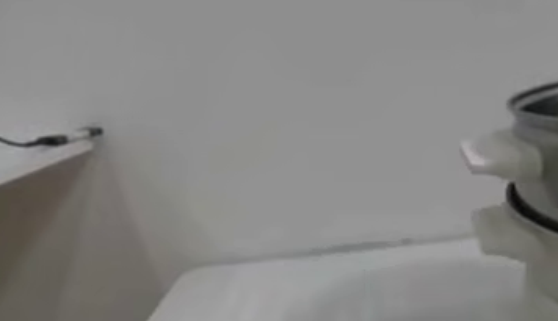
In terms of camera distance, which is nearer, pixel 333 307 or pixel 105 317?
pixel 333 307

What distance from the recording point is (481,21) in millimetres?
633

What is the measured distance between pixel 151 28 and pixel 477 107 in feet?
1.42

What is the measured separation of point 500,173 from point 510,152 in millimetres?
15

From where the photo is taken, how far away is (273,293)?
0.62 m

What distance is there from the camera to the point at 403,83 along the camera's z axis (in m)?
0.66

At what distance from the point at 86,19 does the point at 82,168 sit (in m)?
0.20

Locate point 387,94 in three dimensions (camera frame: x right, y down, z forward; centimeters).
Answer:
(14.2, -8.4, 67.0)

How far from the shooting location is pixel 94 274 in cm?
79.1

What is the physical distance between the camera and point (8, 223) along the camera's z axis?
79.5 centimetres

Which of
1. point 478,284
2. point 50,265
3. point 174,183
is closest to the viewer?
point 478,284

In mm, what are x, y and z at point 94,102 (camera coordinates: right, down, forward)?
(-252, -77, 736)

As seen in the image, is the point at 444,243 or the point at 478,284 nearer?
the point at 478,284

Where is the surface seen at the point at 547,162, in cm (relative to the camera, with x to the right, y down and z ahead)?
(16.8, 0.1, 31.2)

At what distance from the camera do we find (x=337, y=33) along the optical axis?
2.180 ft

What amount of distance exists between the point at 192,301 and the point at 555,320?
0.44m

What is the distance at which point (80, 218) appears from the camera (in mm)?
775

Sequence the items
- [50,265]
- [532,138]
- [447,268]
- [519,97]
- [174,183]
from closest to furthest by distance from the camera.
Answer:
[532,138], [519,97], [447,268], [174,183], [50,265]

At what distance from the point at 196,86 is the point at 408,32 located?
0.929ft

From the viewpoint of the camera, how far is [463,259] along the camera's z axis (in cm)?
62.6

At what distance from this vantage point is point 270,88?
2.272 ft

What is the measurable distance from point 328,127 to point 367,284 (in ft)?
0.70

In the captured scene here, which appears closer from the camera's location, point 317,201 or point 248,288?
point 248,288
